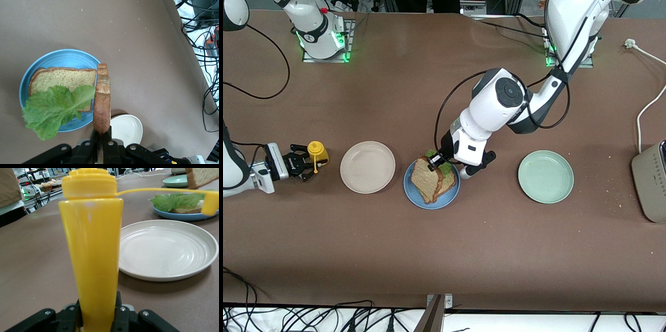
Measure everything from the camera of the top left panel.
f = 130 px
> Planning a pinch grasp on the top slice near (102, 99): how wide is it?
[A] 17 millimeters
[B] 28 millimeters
[A] 17 millimeters
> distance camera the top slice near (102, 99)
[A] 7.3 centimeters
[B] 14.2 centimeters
[B] 14.2 centimeters
